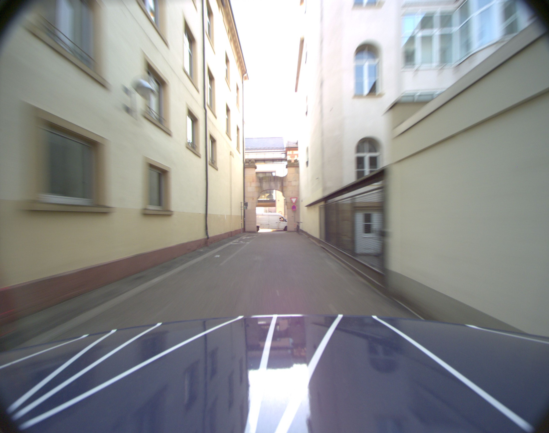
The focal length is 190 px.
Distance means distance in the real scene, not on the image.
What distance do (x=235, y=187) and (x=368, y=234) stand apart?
1156 centimetres

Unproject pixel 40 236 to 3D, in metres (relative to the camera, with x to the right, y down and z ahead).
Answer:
(-4.09, 0.32, 3.35)

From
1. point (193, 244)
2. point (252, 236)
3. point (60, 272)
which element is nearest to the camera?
point (60, 272)

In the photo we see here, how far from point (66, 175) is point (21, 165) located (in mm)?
1770

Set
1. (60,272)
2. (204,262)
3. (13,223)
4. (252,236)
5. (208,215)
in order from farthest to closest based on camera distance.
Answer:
(252,236)
(208,215)
(204,262)
(60,272)
(13,223)

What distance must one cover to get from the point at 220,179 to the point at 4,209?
10402mm

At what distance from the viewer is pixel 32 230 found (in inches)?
128

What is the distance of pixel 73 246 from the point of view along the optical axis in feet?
12.7

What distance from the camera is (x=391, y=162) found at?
3.35 m

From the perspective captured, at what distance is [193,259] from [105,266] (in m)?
3.53

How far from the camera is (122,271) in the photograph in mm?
5002

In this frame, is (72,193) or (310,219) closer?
(72,193)

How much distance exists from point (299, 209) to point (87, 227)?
694 inches

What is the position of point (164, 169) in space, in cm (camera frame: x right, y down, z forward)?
(-394, -176, 685)

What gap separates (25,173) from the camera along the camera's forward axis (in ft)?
10.2

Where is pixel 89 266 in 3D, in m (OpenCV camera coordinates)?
(-4.04, 1.03, 4.18)

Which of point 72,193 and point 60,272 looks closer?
point 60,272

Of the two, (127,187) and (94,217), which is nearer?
(94,217)

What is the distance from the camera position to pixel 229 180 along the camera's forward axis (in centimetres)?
1520

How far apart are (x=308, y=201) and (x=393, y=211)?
10421 millimetres

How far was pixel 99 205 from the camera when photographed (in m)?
4.41

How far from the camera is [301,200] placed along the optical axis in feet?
62.6

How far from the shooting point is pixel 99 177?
4.39 metres
